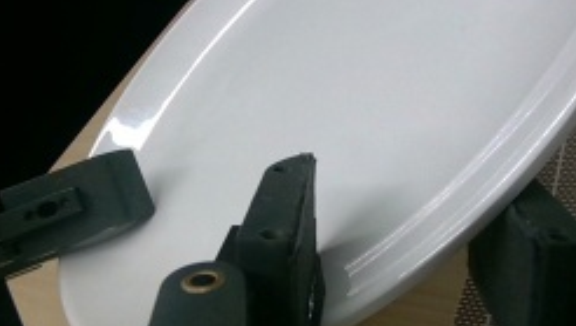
The camera is separated from the spot at 188,313 by 63 mm.
From the camera's viewpoint, the farther of the spot at 26,202 and the spot at 572,287 is the spot at 26,202.
When the spot at 33,254 and the spot at 165,148 are compared by distance to the camera, the closer is the spot at 33,254.
